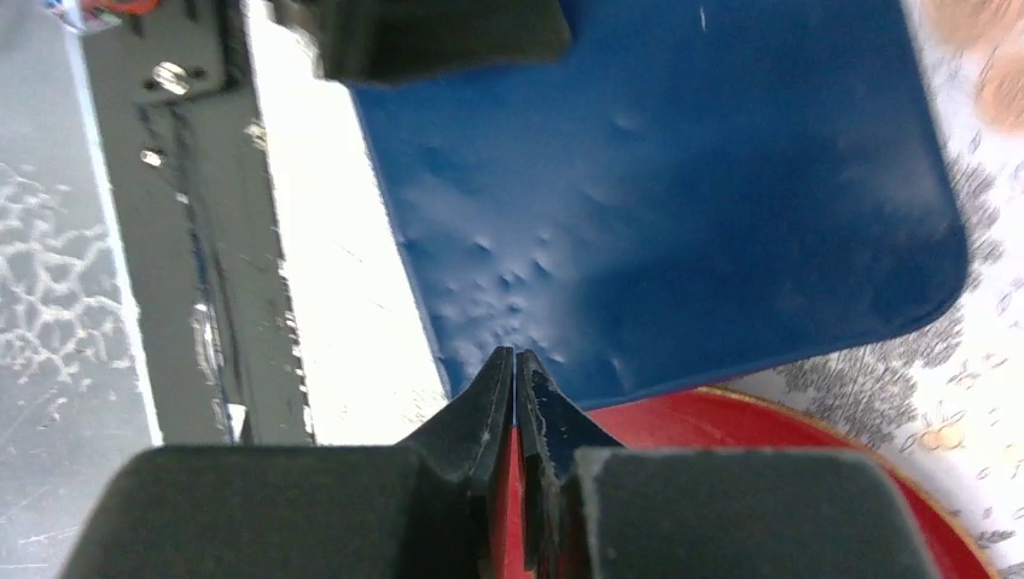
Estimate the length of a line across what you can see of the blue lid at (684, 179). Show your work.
Real span: about 18.3 cm
Edges: (401, 249), (930, 119)
Span in pixels = sqrt((930 - 401)^2 + (249 - 119)^2) = 545 px
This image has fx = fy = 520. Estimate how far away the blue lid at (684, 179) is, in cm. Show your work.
Depth = focal length * real span / span in pixels = 520 * 18.3 / 545 = 17.5 cm
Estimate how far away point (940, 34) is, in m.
0.203
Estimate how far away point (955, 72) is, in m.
0.203
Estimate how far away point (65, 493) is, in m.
0.382
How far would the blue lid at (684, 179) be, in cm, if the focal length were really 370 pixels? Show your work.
Depth = focal length * real span / span in pixels = 370 * 18.3 / 545 = 12.4 cm
